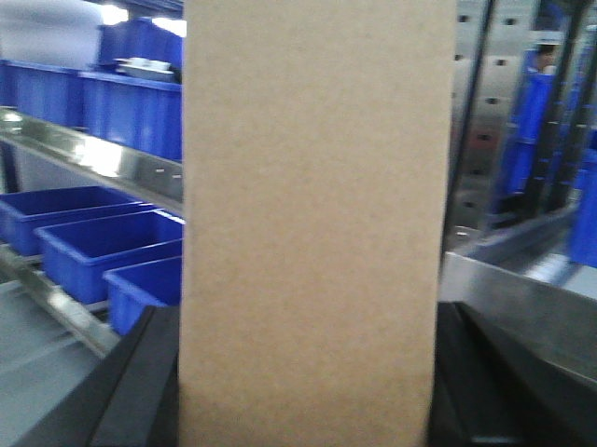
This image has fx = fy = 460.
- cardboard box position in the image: 317,186
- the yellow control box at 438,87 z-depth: no yellow control box in view
